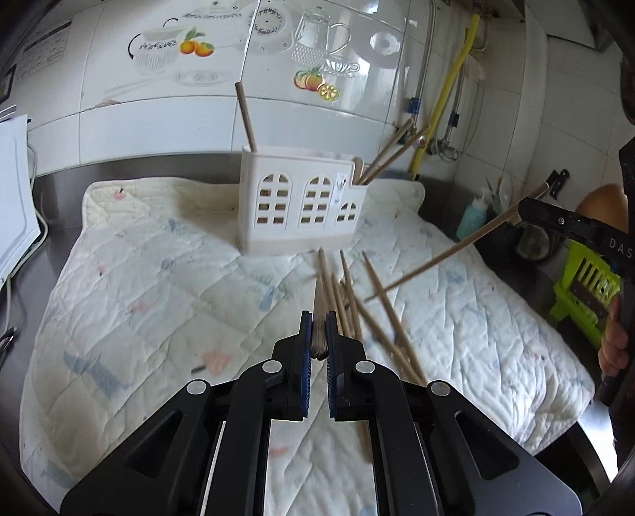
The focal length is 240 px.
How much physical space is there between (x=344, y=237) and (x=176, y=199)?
0.305 meters

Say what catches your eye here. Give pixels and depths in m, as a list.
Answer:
- white holder (302,206): 0.327 m
- quilted cloth (159,278): 0.251 m

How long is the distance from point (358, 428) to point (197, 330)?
17.0cm

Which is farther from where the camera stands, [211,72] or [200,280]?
[211,72]

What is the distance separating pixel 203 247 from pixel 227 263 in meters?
0.055

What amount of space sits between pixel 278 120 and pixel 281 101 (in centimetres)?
4.1

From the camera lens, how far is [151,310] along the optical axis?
209mm

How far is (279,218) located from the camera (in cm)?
32.3

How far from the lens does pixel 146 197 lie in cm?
34.7

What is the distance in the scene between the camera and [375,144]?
0.518 m

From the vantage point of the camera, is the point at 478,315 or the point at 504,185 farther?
the point at 504,185

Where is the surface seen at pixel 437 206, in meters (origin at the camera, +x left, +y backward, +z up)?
(-0.363, -0.682, 0.156)

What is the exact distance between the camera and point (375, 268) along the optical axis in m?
0.365

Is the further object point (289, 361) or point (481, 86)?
point (481, 86)

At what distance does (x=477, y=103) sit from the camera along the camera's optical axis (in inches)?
20.74

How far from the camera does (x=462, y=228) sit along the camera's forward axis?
0.578 m

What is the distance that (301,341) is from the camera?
3.78 inches

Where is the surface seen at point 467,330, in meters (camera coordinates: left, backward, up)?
(-0.198, -0.275, -0.099)
